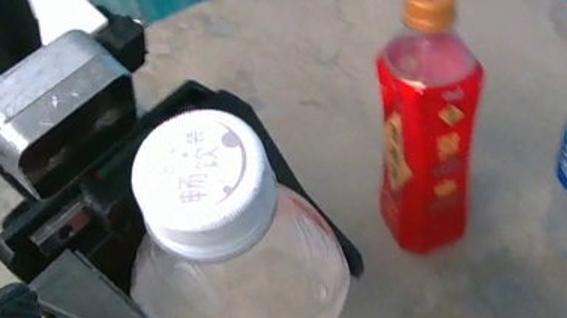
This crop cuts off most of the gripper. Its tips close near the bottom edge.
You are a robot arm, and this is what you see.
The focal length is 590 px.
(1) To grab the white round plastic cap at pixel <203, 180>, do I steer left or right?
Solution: left
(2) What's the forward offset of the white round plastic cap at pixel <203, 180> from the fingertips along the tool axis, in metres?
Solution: 0.035
